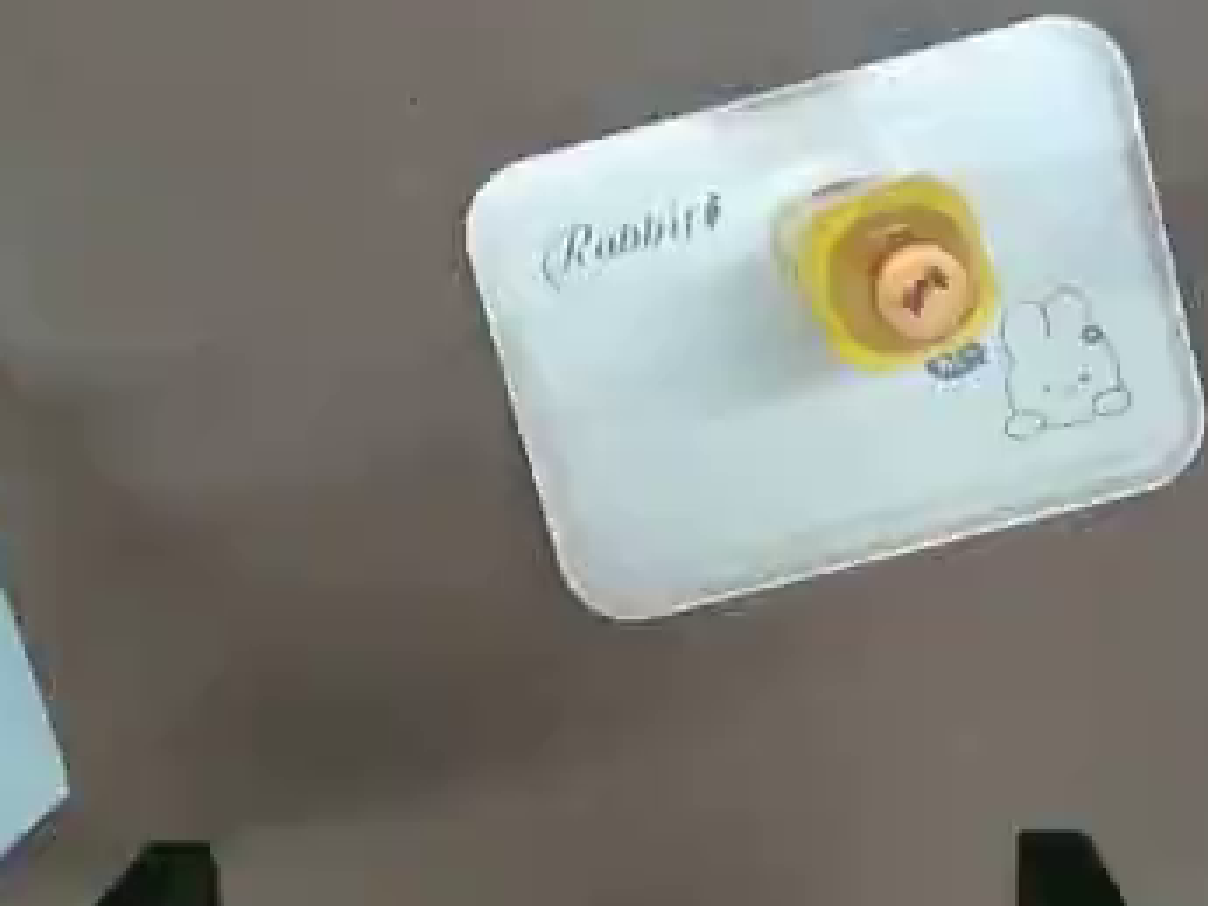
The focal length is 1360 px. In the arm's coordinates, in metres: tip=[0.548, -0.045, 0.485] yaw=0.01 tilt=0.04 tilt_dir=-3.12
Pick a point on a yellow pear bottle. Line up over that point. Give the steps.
Yellow pear bottle: pixel (894, 278)
Going straight down, the gripper lands at: (727, 368)
Offset right in the picture ≈ 0.056 m
Offset up in the picture ≈ 0.051 m
Picture right, in the arm's axes = (cos(yaw), sin(yaw)) = (cos(0.01), sin(0.01)) = (1.000, 0.010)
Picture up, in the arm's axes = (-sin(yaw), cos(yaw)) = (-0.010, 1.000)
Move = offset right × picture right + offset up × picture up = 0.056 × (1.000, 0.010) + 0.051 × (-0.010, 1.000) = (0.055, 0.052) m
New position = tip + move = (0.548, -0.045) + (0.055, 0.052) = (0.603, 0.007) m
Distance to move = √(0.055² + 0.052²) = 0.076 m
Lined up before the move (within 0.02 m)? 0.076 ≥ 0.02, so no
